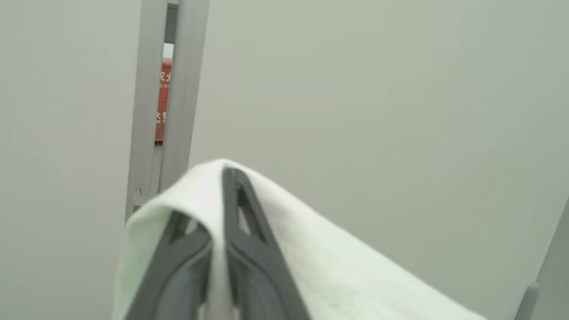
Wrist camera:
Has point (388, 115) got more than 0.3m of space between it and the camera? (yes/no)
yes
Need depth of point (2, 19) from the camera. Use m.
0.393m
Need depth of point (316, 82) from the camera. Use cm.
62.1cm
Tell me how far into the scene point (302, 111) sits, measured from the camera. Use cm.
62.1cm
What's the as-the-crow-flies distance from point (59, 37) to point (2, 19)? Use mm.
60mm
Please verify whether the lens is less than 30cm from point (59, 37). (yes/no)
no
